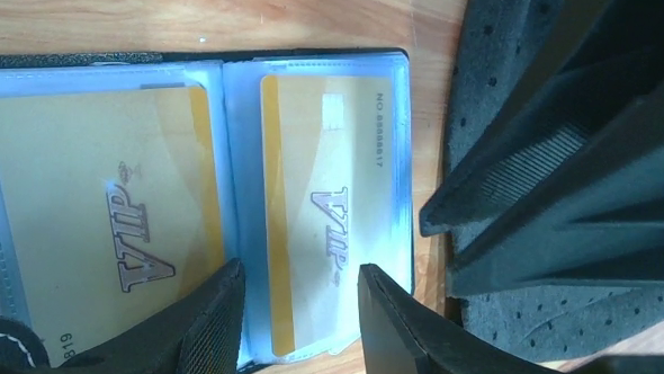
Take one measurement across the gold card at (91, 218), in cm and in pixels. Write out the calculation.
Actual size: about 5.1 cm
Edge pixels: (13, 235), (216, 192)
Size in pixels = sqrt((216 - 13)^2 + (235 - 192)^2) = 208 px
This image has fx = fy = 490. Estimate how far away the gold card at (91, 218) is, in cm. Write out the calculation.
Depth = focal length * actual size / size in pixels = 490 * 5.1 / 208 = 12.0 cm
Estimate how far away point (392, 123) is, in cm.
16.5
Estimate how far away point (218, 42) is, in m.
0.14
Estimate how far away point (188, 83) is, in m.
0.13
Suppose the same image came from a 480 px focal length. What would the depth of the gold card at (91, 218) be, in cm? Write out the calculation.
Depth = focal length * actual size / size in pixels = 480 * 5.1 / 208 = 11.8 cm
